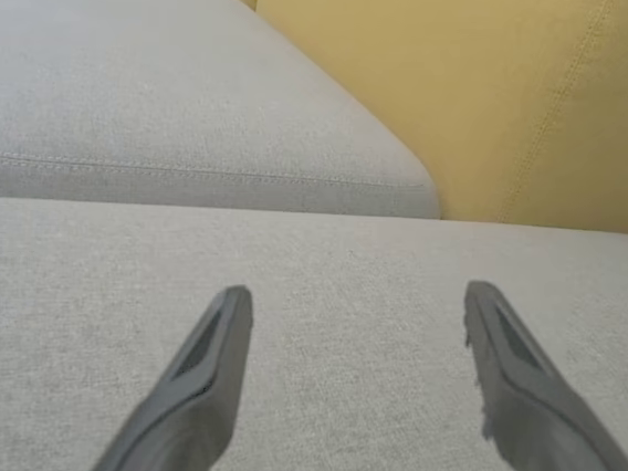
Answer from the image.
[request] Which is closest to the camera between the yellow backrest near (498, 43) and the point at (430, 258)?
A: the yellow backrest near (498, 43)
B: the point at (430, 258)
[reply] B
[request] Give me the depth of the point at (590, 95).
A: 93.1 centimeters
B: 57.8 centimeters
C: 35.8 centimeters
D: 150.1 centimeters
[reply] B
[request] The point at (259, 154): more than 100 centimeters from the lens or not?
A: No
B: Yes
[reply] A
